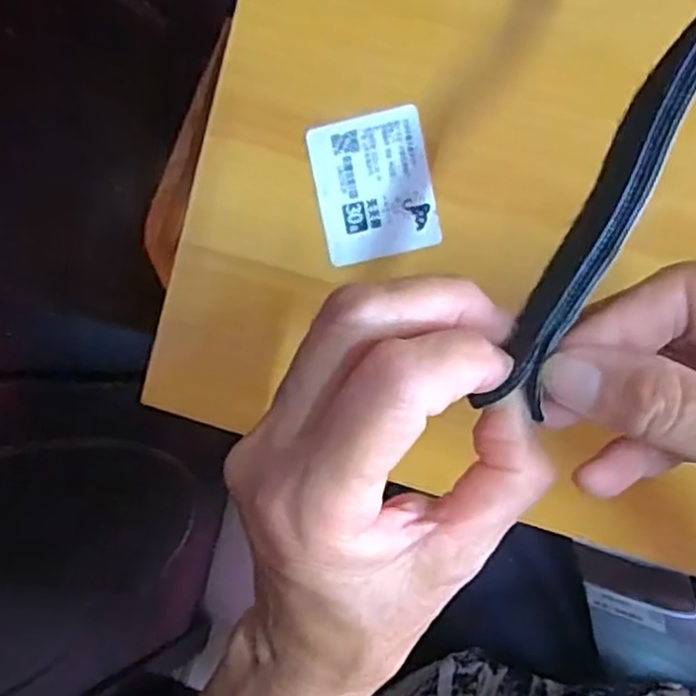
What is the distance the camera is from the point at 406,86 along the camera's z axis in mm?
329

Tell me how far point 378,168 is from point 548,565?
25.0cm

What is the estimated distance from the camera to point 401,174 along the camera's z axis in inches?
12.91

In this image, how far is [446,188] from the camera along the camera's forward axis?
1.051 ft

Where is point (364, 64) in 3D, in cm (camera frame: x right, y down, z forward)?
(1.1, -11.9, 33.5)

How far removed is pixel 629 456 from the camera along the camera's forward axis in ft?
0.643

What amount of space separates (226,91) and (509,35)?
0.410 feet

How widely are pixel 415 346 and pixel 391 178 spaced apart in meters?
0.180

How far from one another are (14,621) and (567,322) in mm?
485

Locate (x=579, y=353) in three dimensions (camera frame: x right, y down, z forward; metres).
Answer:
(0.059, 0.002, 0.181)

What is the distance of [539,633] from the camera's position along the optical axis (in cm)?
41.4

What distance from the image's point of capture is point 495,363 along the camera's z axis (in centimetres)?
17.7

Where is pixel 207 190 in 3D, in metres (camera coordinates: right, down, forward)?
(-0.058, -0.068, 0.356)

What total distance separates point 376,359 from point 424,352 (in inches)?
0.41

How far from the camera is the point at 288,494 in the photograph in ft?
0.560

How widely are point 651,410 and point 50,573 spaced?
499mm

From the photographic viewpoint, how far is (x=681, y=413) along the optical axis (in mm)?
162

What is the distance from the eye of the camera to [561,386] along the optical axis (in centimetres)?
18.2
